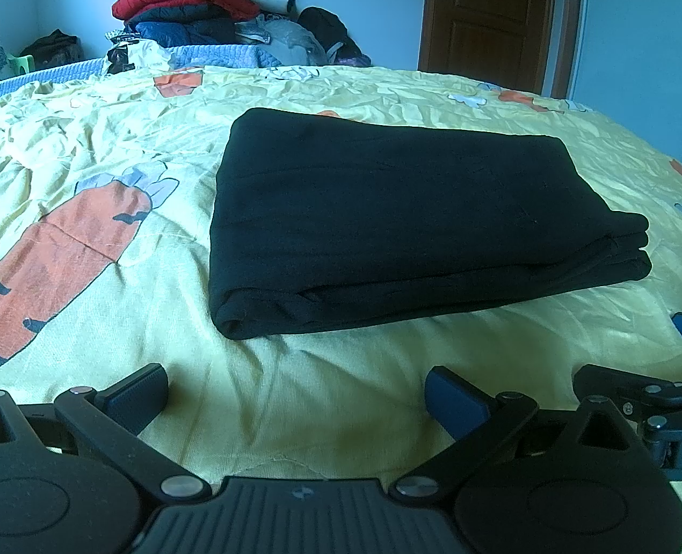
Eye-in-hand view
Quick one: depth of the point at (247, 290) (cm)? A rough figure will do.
15

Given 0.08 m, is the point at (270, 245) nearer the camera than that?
no

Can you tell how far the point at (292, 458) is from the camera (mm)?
121

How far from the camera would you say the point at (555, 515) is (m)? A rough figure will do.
0.05

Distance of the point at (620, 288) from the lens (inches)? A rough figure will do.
8

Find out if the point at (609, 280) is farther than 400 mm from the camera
no

